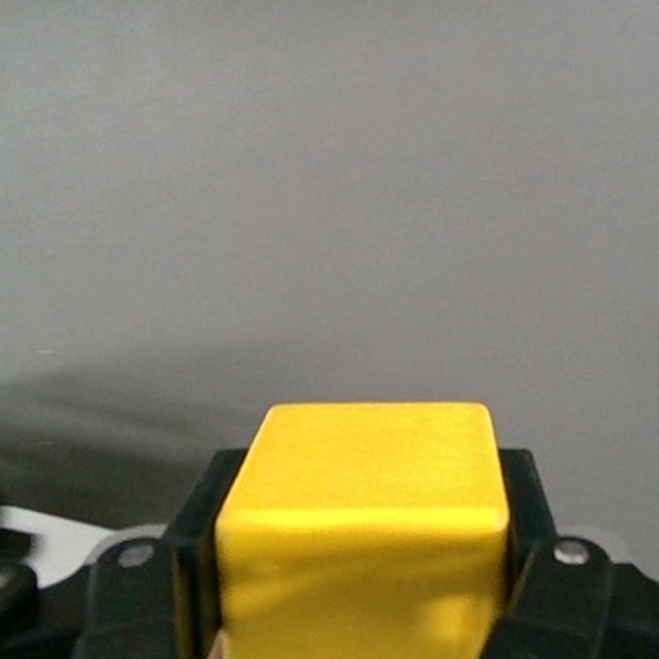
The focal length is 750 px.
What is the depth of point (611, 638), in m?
0.10
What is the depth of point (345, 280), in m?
0.50
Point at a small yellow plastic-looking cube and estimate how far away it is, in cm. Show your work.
Pixel: (365, 516)
Edge pixels: (218, 549), (504, 549)
Apparent span = 504 - 218 = 286 px
Real span ~ 4.8 cm
Distance from the camera = focal length * real span / apparent span = 750 * 4.8 / 286 = 12.6 cm
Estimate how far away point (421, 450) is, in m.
0.15
